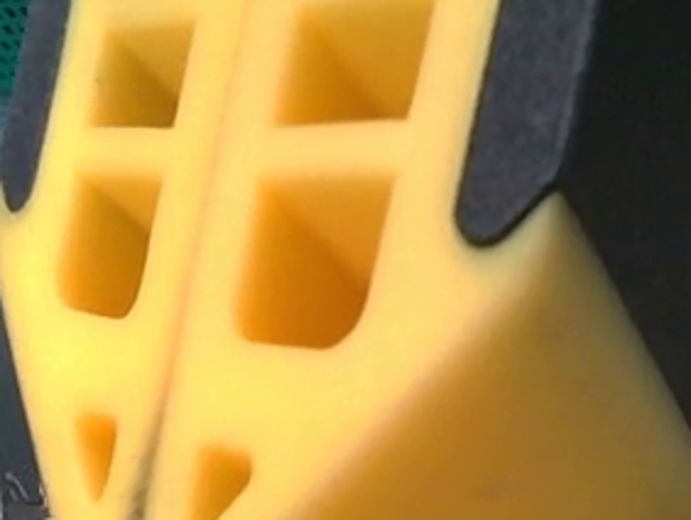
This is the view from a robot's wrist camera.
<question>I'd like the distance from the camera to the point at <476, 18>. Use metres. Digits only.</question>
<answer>0.052</answer>
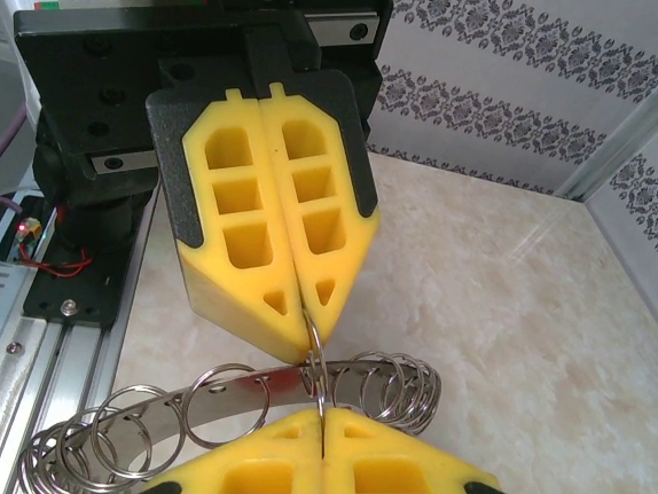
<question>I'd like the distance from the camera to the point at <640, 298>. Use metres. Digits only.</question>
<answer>0.681</answer>
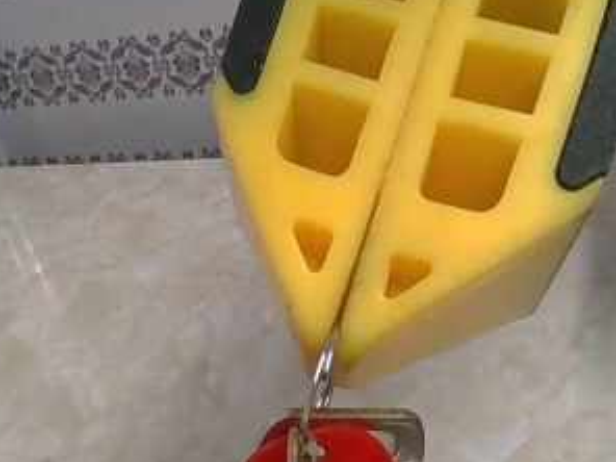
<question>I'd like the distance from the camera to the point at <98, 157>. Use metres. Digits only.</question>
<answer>0.945</answer>
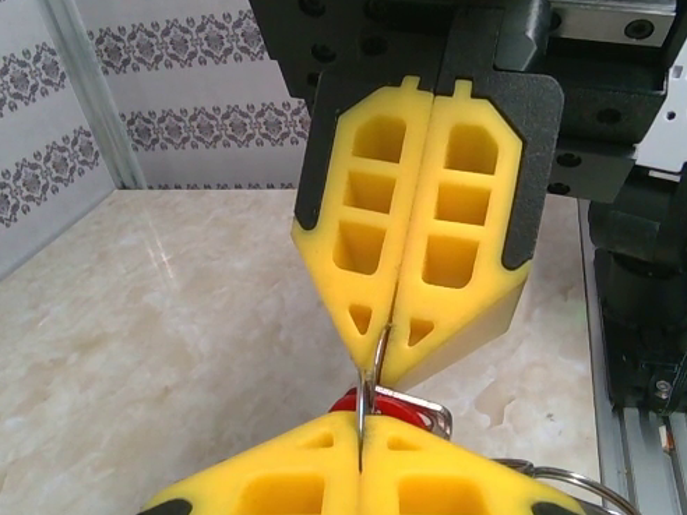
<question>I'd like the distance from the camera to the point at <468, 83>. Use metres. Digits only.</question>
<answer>0.115</answer>
